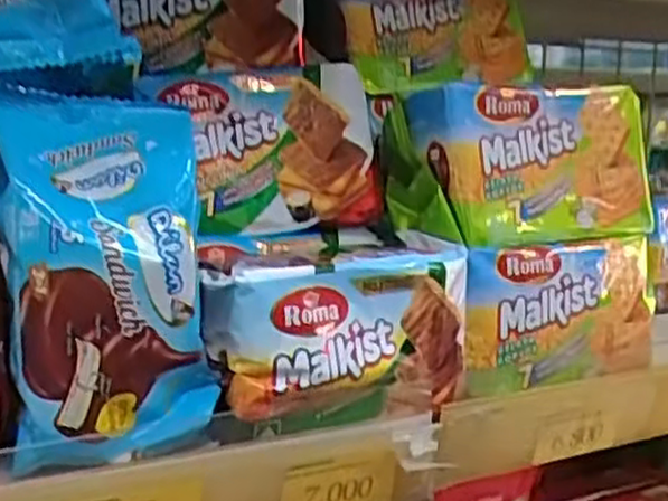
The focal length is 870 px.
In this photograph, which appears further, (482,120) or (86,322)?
(482,120)

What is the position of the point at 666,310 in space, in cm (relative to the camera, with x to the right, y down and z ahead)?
(23.7, 4.3, 62.3)

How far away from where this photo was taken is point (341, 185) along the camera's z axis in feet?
1.35

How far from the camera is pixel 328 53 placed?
0.46 meters

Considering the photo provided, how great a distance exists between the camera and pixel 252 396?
1.052 ft

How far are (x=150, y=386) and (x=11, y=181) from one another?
8.5 cm

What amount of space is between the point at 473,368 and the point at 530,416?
3.6cm

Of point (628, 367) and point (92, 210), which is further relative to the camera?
point (628, 367)

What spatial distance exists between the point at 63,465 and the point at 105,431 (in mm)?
19

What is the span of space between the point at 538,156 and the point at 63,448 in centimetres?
24.9

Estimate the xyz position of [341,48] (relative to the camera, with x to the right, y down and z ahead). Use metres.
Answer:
(0.004, -0.105, 0.451)

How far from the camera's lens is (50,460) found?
29.5 centimetres

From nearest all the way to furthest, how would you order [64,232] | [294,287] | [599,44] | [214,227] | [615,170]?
[64,232] < [294,287] < [214,227] < [615,170] < [599,44]

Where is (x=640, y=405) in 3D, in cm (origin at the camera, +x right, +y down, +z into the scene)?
(15.1, 7.7, 43.0)

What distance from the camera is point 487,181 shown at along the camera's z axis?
39.4 centimetres

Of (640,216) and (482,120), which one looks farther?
(640,216)

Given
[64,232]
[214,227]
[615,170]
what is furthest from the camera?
[615,170]

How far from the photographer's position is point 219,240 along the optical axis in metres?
0.39

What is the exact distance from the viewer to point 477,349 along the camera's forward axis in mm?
382

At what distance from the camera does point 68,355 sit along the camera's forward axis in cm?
28.8

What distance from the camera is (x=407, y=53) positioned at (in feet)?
1.55

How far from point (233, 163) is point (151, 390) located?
0.408 feet

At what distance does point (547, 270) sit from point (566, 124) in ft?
0.25
